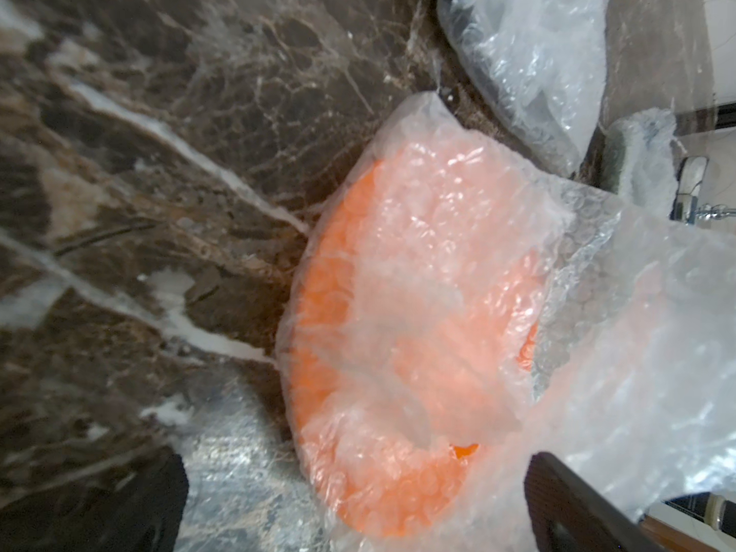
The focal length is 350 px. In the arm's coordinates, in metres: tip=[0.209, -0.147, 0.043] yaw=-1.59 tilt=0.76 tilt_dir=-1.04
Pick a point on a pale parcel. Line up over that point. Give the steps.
Pale parcel: at (640, 150)
Where the gripper would land: (328, 452)
Error right in the image ≈ 0.285 m
Error up in the image ≈ 0.120 m
Image right, in the arm's axes = (cos(yaw), sin(yaw)) = (cos(-1.59), sin(-1.59)) = (-0.019, -1.000)
Image up, in the arm's axes = (-sin(yaw), cos(yaw)) = (1.000, -0.019)
Move = error right × image right + error up × image up = 0.285 × (-0.019, -1.000) + 0.120 × (1.000, -0.019) = (0.115, -0.287) m
Target = tip + move = (0.209, -0.147) + (0.115, -0.287) = (0.324, -0.434) m
Length of the move = √(0.115² + (-0.287)²) = 0.309 m
Lined up before moving (within 0.02 m)? 0.309 ≥ 0.02, so no
